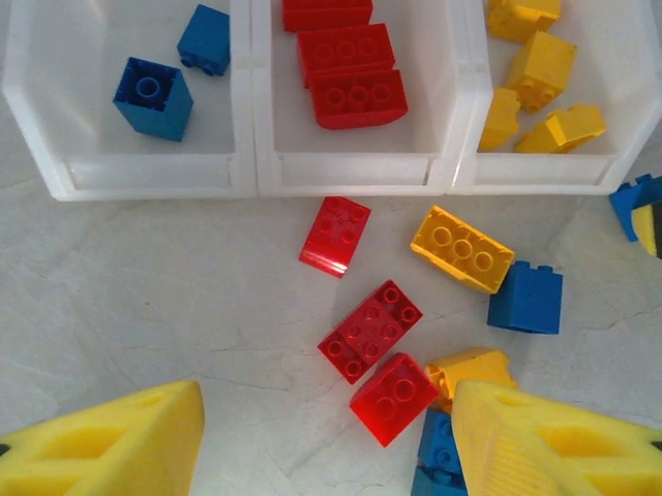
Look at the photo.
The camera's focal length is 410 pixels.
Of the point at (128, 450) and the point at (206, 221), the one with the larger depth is the point at (206, 221).
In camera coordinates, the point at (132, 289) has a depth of 26 cm.
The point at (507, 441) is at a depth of 7 cm.
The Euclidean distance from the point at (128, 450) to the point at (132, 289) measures 22 cm.
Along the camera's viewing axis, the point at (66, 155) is 23 cm out.
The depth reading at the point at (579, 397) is 28 cm.
